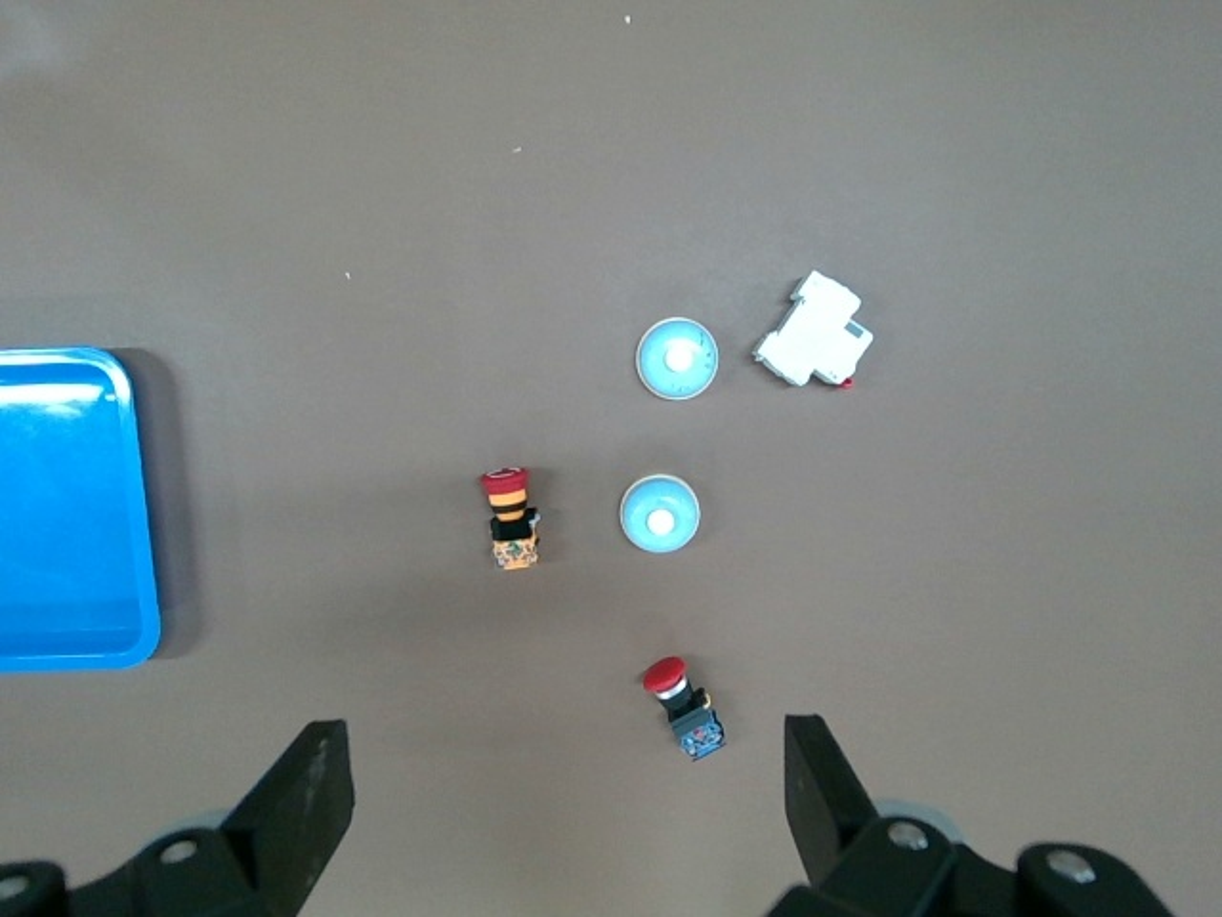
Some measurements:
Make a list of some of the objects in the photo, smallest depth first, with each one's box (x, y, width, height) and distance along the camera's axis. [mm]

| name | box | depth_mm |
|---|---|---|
| white toy car | [752, 271, 121, 115] | 551 |
| blue round cup | [636, 317, 82, 82] | 560 |
| blue round cup | [621, 474, 80, 80] | 566 |
| small toy figurine | [481, 468, 57, 101] | 584 |
| small toy figurine | [643, 657, 83, 103] | 595 |
| blue plastic tray | [0, 348, 160, 324] | 625 |

